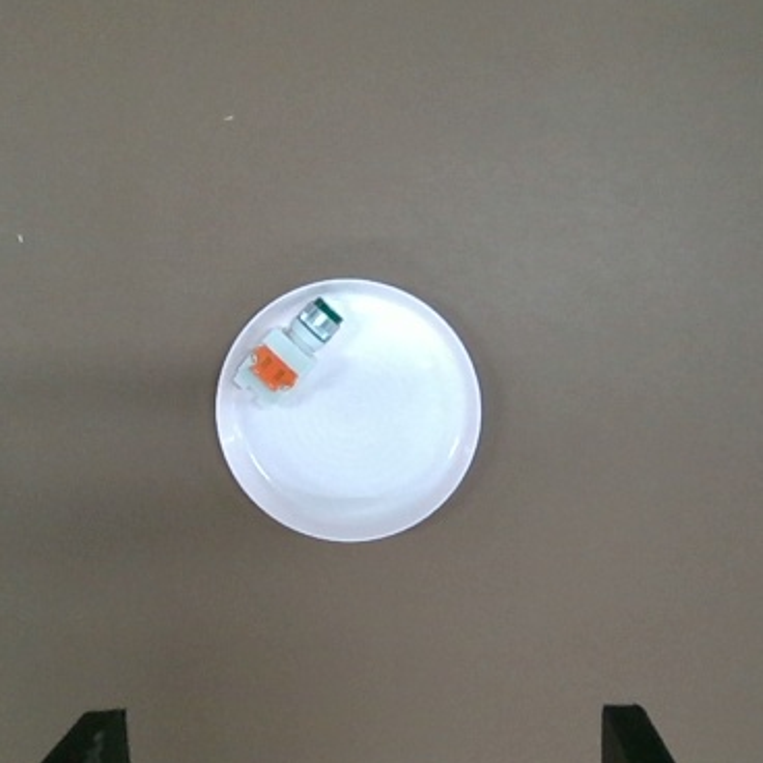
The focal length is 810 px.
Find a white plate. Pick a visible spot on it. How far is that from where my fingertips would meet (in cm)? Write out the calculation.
Where the fingertips would meet: pixel (366, 722), depth ≈ 16.4 cm
White plate: pixel (365, 446), depth ≈ 57.7 cm
Forward = object depth - fingertip depth = 57.7 - 16.4 = 41.3 cm
Right of the fingertips ≈ -2.8 cm
Down from the fingertips ≈ -4.8 cm
Straight-line distance = sqrt(forward^2 + right^2 + down^2) = sqrt(41.3^2 + (-2.8)^2 + (-4.8)^2) = 41.7 cm
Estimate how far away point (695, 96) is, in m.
0.546
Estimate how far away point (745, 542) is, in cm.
59.4
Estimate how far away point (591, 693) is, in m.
0.610
